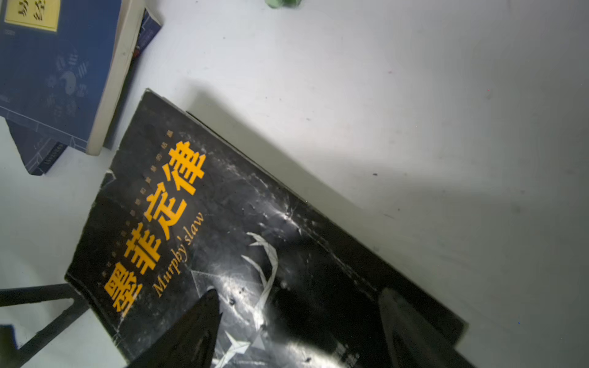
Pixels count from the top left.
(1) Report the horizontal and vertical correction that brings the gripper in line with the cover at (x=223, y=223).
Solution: Left: 4.1 cm, then up: 1.4 cm.
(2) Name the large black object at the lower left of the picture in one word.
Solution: Book
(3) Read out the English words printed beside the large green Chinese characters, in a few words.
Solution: The characters are orange-yellow, not green; "Murphy'slaw"
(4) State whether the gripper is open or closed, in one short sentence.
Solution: The gripper is open.
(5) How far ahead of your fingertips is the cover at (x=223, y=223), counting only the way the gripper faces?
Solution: 3.5 cm.
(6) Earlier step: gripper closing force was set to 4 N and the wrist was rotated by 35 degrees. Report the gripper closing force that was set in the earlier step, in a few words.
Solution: 4 N
